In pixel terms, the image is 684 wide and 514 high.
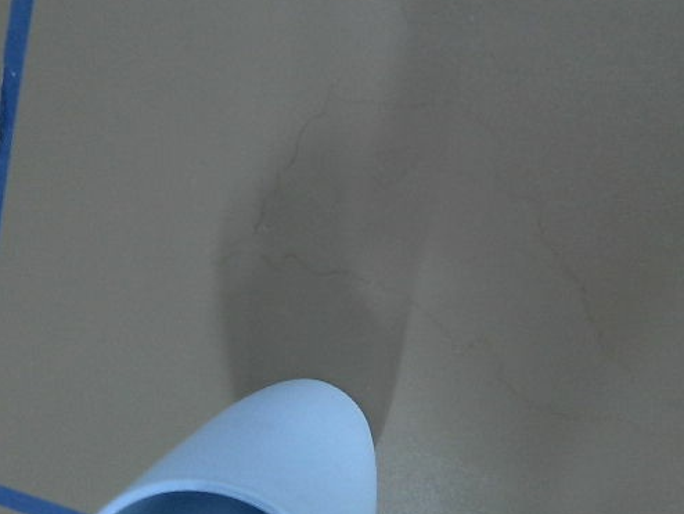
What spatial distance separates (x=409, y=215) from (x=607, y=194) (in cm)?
7.6

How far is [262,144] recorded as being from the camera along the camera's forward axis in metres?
0.260

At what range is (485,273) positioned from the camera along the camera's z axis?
0.250 meters

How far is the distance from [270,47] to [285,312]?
0.353 ft

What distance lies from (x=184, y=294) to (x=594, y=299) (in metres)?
0.168

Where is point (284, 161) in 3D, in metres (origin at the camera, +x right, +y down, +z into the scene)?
(-0.023, -0.039, 0.259)

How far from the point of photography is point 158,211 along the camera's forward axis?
0.273 m

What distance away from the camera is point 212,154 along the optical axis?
0.264 metres

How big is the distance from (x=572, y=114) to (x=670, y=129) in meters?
0.036

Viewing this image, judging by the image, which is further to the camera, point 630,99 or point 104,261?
point 104,261

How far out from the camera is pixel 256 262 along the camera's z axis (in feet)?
0.879

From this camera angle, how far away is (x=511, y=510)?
0.263 meters

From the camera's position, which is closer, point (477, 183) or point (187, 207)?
point (477, 183)

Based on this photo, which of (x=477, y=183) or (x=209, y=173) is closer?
(x=477, y=183)

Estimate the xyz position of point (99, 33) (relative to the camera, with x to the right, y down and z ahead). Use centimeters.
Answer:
(-10.0, -9.2, 26.6)

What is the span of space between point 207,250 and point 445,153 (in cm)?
10.7

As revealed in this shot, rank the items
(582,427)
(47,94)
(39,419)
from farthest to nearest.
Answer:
(39,419)
(47,94)
(582,427)

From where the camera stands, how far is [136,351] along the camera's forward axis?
28.5 centimetres

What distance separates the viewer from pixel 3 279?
0.293m

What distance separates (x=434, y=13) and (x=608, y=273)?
12.0 centimetres

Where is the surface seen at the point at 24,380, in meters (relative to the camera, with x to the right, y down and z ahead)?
(-0.144, 0.056, 0.299)

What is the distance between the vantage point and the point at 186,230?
0.892ft

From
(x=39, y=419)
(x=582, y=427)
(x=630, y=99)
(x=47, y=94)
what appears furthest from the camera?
(x=39, y=419)
